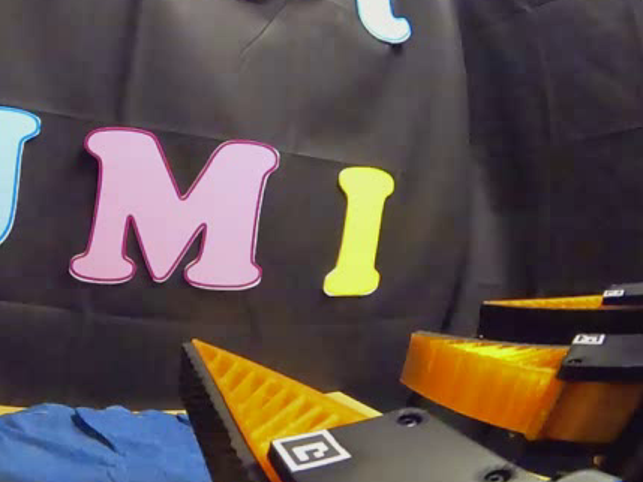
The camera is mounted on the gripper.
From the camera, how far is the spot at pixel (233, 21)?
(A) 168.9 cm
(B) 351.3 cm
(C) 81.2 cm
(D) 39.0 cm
(C)
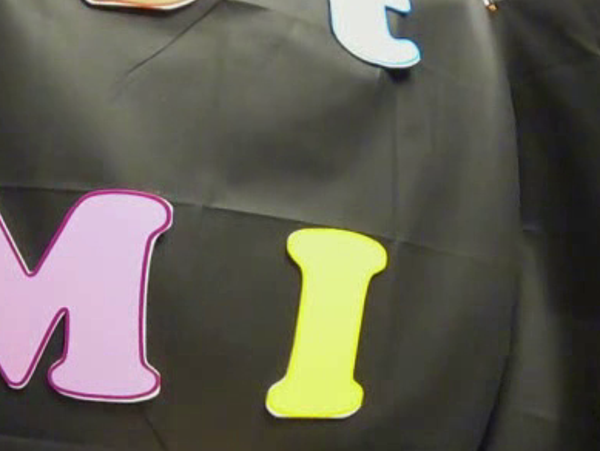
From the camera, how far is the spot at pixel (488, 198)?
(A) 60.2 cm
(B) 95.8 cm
(B)
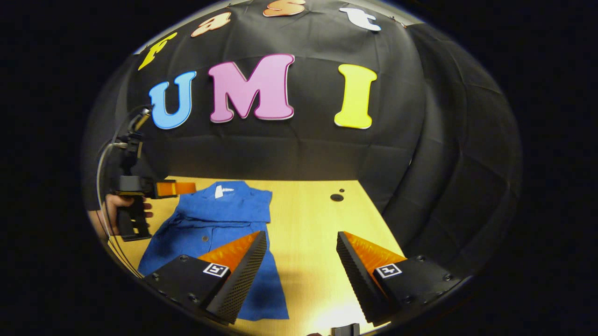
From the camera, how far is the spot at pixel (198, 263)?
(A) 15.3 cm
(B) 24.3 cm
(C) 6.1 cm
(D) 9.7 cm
(C)
